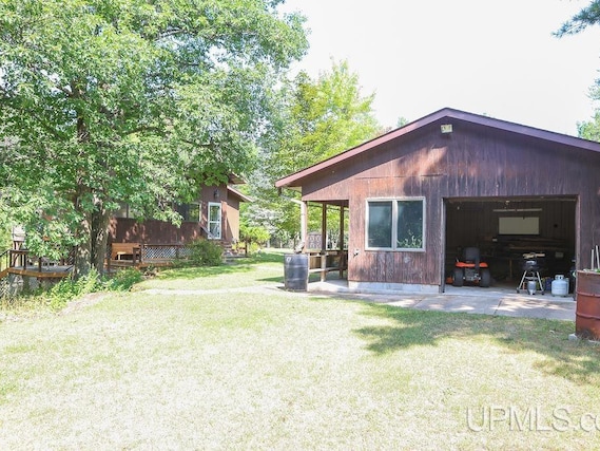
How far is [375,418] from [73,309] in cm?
701

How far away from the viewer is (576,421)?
3195mm

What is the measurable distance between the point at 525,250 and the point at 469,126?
17.5 ft

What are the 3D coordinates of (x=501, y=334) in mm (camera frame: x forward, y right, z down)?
(5644, 2700, 1455)

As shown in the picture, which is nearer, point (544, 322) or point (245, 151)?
point (544, 322)

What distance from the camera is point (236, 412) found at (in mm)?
3536

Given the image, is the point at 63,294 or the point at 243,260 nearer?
the point at 63,294

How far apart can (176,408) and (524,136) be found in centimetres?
793

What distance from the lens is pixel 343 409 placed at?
11.6 feet

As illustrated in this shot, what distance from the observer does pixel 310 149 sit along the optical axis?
19.3 m

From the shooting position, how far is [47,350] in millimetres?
5377

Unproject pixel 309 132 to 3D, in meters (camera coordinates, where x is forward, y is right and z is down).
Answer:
(19.71, 0.45, -4.29)

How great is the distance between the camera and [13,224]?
790 centimetres

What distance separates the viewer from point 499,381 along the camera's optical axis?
13.1ft

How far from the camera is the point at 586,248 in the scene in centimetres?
796

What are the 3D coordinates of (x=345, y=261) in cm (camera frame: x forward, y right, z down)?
(1324, 141, 111)

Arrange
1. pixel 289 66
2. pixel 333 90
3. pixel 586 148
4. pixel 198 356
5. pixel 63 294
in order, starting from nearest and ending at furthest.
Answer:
pixel 198 356 → pixel 586 148 → pixel 63 294 → pixel 289 66 → pixel 333 90

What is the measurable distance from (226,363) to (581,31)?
33.2 ft

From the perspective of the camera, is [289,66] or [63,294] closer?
[63,294]

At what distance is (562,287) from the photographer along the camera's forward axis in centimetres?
884

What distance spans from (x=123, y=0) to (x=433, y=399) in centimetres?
1043

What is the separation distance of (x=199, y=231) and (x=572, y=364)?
17.7 meters

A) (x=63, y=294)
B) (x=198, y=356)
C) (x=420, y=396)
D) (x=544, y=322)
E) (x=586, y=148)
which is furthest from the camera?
(x=63, y=294)
